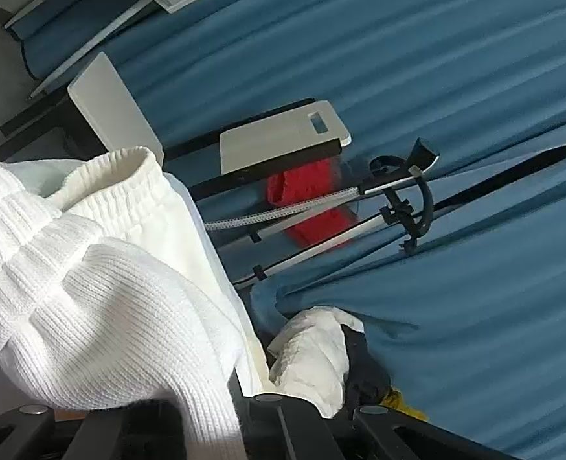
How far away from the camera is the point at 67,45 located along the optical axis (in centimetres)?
177.8

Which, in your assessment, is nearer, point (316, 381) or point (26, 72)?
point (316, 381)

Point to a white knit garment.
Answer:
(95, 300)

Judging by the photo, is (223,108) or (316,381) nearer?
(316,381)

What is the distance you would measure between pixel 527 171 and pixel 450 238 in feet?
1.359

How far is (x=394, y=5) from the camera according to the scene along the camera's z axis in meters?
1.683

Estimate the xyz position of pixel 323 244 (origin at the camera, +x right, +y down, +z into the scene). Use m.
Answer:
(0.126, 0.044, 1.521)

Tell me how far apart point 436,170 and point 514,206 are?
33.7cm

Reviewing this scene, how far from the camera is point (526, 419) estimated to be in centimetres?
179.9

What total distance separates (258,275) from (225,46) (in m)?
0.883

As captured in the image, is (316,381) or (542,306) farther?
(542,306)

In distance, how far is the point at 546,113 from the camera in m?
1.647

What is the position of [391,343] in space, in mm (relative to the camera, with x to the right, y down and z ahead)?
(419, 421, 1801)

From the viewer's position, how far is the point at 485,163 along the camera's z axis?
5.627 ft

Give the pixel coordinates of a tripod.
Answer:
(386, 203)

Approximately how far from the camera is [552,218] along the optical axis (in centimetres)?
168.5

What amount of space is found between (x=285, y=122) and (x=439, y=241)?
2.370ft

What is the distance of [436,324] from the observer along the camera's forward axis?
177.8 cm

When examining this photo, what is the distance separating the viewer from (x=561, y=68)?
1.631 metres
